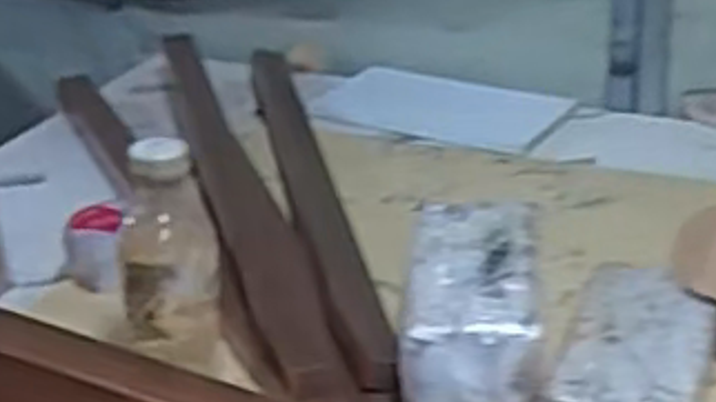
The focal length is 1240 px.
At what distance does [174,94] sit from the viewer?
4.957 ft

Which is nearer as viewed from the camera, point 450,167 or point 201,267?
point 201,267

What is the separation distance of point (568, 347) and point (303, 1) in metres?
0.81

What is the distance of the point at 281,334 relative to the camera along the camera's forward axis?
1.01m

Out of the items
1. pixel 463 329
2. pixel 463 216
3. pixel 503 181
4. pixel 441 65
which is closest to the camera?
pixel 463 329

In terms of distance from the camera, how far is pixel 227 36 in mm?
1623

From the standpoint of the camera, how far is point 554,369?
2.800ft

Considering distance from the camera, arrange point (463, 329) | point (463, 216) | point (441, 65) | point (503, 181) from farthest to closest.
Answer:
point (441, 65), point (503, 181), point (463, 216), point (463, 329)

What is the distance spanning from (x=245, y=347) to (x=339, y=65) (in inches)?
26.08

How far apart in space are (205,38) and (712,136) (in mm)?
660

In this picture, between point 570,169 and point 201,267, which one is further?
point 570,169

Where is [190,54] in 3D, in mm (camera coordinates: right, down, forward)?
(-203, -177, 1519)

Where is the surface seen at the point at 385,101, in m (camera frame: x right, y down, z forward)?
(0.035, -0.124, 1.556)

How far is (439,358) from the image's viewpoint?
0.85 m

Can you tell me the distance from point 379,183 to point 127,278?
0.40 metres

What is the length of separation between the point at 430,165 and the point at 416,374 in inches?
17.51

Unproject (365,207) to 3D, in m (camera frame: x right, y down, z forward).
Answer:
(0.008, 0.007, 1.227)

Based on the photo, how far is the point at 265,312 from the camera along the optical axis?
1.04 metres

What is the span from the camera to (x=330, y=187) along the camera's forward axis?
1.21 meters

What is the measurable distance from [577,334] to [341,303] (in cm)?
18.6

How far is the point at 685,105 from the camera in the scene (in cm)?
141.1

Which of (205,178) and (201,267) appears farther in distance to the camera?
(205,178)

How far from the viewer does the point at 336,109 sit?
158.7cm
